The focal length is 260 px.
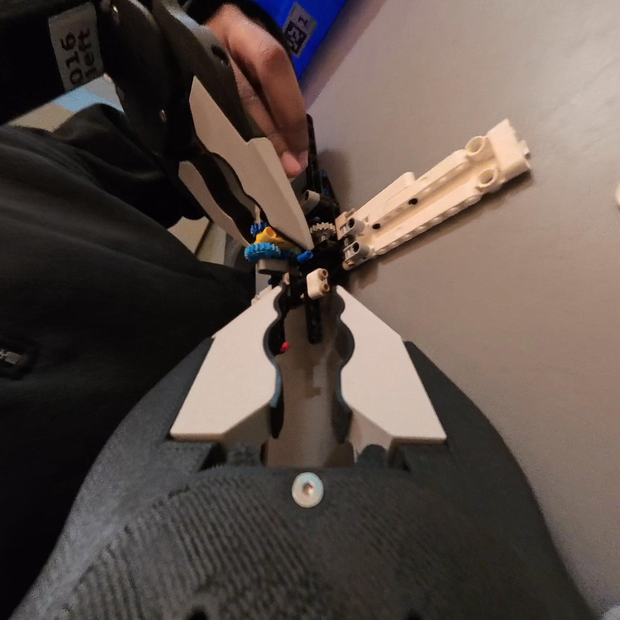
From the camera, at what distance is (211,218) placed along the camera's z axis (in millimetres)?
188

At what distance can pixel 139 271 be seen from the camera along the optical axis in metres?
0.219

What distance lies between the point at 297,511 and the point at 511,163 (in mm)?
133

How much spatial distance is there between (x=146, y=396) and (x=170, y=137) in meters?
0.164

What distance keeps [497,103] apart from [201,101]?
142 millimetres

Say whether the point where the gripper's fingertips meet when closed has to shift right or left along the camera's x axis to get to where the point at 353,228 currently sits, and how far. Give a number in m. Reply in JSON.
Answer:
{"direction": "right", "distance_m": 0.025}

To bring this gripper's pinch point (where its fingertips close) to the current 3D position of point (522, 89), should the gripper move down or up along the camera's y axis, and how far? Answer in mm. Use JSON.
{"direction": "up", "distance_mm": 77}

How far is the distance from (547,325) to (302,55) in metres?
0.393

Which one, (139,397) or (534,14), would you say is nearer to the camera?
(534,14)

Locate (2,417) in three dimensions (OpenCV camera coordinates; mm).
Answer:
(-174, 61, 147)

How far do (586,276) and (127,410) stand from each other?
25.7 cm

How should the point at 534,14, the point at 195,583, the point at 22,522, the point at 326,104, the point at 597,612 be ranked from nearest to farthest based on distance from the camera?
the point at 195,583 < the point at 597,612 < the point at 534,14 < the point at 22,522 < the point at 326,104

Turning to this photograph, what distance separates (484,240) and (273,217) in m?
0.105

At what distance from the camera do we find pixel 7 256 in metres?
0.168

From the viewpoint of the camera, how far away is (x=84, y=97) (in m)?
3.108

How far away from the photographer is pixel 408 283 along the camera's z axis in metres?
0.134

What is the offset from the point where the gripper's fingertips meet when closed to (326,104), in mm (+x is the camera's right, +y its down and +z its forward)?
(17, -187, 102)

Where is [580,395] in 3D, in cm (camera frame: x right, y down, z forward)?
(7.9, 2.5, 7.6)

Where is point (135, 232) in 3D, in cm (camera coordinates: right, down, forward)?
(-16.2, -7.2, 24.2)

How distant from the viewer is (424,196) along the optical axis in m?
0.130

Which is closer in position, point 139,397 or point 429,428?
point 429,428

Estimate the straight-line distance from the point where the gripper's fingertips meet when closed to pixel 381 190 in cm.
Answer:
7.7

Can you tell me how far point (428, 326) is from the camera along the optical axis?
11.9 cm

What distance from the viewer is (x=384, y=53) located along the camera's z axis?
195 mm

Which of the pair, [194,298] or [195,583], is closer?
[195,583]

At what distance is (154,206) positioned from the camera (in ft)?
1.102

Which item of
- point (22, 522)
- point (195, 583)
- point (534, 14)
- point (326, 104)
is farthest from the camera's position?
point (326, 104)
